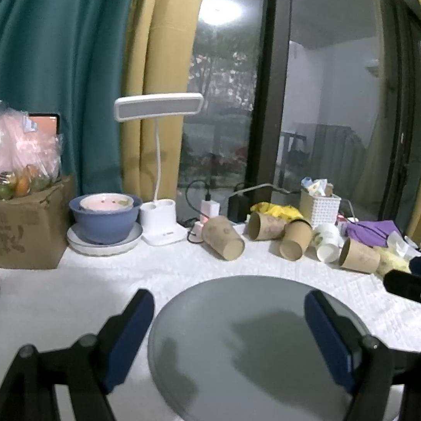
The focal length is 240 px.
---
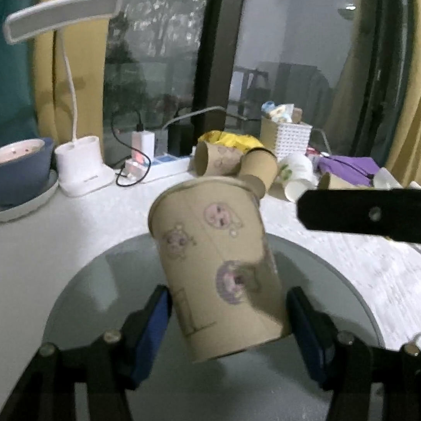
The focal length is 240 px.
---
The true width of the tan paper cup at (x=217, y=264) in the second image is 0.052 meters.
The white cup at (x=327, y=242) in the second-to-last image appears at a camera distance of 0.497 meters.
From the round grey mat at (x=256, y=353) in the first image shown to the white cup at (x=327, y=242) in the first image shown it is 0.325 meters.
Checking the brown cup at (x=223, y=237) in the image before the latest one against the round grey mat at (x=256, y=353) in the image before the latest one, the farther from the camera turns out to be the brown cup.
